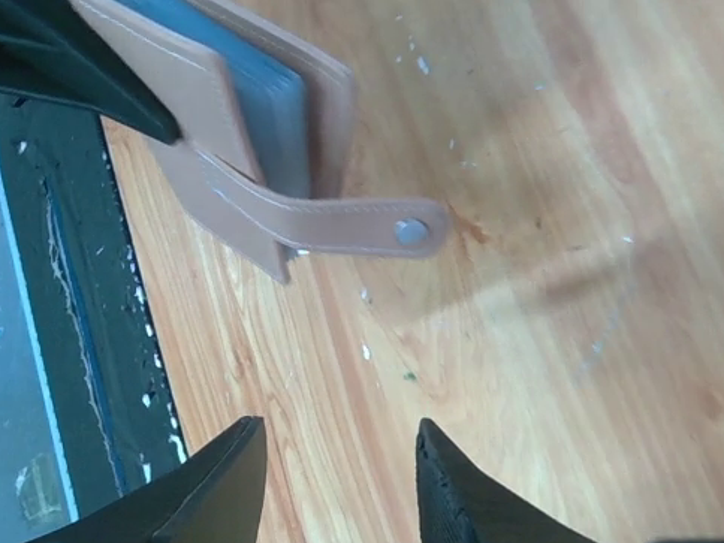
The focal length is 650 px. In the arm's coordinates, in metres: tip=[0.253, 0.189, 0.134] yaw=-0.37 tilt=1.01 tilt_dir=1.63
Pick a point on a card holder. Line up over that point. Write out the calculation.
Card holder: at (271, 225)
Where the gripper would land: (521, 403)
Gap right in the picture ≈ -0.040 m
Gap up in the picture ≈ 0.056 m
Picture right, in the arm's axes = (cos(yaw), sin(yaw)) = (cos(-0.37), sin(-0.37)) = (0.932, -0.362)
Picture up, in the arm's axes = (-sin(yaw), cos(yaw)) = (0.362, 0.932)
Move = gap right · picture right + gap up · picture up = -0.040 · (0.932, -0.362) + 0.056 · (0.362, 0.932) = (-0.017, 0.067) m
Target = tip + move = (0.253, 0.189) + (-0.017, 0.067) = (0.236, 0.256) m
Distance to move = √((-0.017)² + 0.067²) = 0.069 m
Lined up to begin with (within 0.02 m)? 0.069 ≥ 0.02, so no
